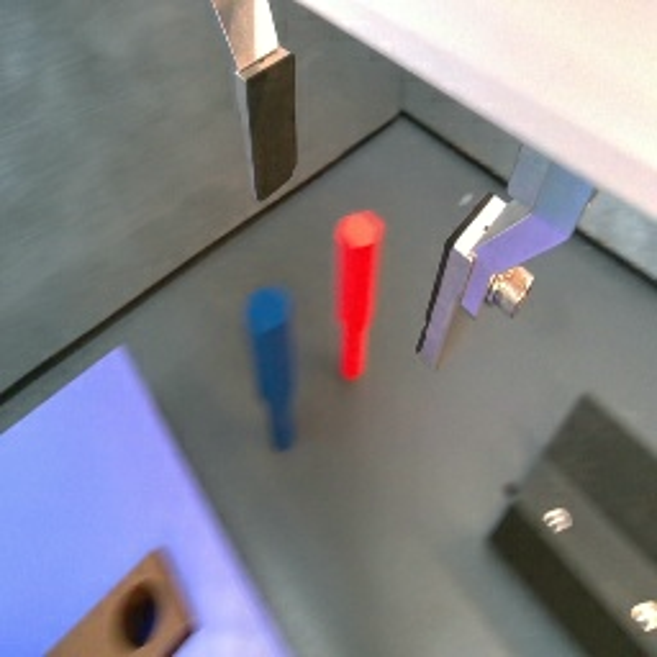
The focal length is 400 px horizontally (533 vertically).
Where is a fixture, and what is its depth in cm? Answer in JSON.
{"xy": [588, 527], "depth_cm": 23.5}
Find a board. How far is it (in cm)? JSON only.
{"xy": [145, 614], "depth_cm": 18.4}
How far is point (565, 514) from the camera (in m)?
0.238
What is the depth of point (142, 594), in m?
0.176
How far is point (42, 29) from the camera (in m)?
0.290
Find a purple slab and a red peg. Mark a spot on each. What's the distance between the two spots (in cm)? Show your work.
Purple slab: pixel (103, 504), depth ≈ 19.7 cm
Red peg: pixel (358, 291), depth ≈ 23.4 cm
Difference across the image ≈ 15.2 cm
Depth difference = 23.4 − 19.7 = 3.7 cm
Total distance = √(difference across the image² + depth difference²) = √(15.2² + 3.7²) = 15.6 cm
